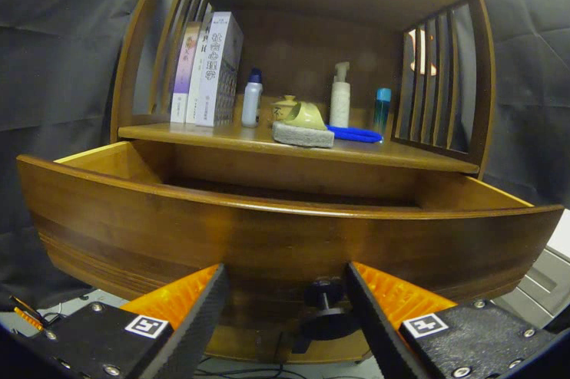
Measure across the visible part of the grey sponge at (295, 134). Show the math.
Actual size ≈ 7.7 cm
Opposite edges: (272, 131), (333, 141)
Size in pixels = √((333 − 272)² + (141 − 131)²) = 62 px
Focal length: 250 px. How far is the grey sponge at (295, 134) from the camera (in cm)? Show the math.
Depth = focal length × actual size ÷ size in pixels = 250 × 7.7 ÷ 62 = 31.0 cm
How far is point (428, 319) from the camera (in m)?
0.06
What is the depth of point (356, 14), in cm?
51.9
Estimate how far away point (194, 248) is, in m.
0.14
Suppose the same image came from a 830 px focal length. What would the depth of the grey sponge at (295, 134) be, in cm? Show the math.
Depth = focal length × actual size ÷ size in pixels = 830 × 7.7 ÷ 62 = 103.1 cm
